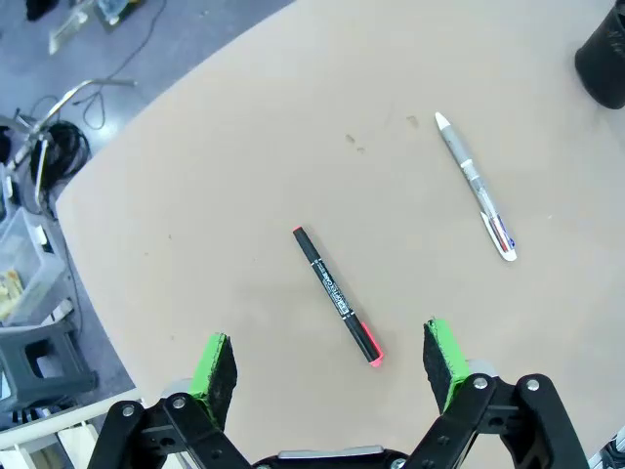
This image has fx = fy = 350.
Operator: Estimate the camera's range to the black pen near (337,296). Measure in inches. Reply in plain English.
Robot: Relative to the camera, the black pen near (337,296) sits at a depth of 11.1 inches.
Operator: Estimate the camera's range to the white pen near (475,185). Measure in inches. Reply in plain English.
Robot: Relative to the camera, the white pen near (475,185) sits at a depth of 10.8 inches.
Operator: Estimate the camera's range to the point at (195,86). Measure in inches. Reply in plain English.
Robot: Relative to the camera, the point at (195,86) sits at a depth of 13.0 inches.
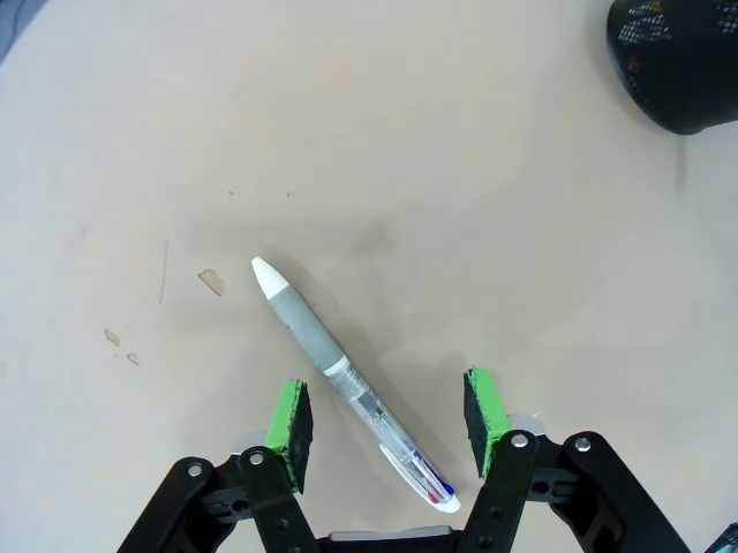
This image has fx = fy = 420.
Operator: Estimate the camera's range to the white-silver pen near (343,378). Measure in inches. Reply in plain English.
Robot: Relative to the camera, the white-silver pen near (343,378) sits at a depth of 6.3 inches.
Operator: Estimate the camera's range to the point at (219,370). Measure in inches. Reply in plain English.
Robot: Relative to the camera, the point at (219,370) sits at a depth of 6.6 inches.
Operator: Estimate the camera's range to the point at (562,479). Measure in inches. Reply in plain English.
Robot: Relative to the camera, the point at (562,479) sits at a depth of 3.6 inches.
